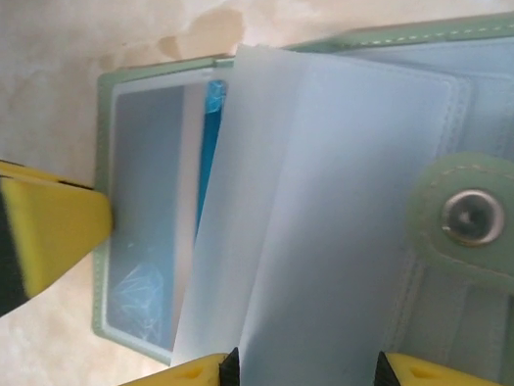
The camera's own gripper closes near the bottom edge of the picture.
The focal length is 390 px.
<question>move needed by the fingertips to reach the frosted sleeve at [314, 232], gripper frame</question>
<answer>right 0.2 centimeters, then up 2.8 centimeters, then forward 2.0 centimeters</answer>
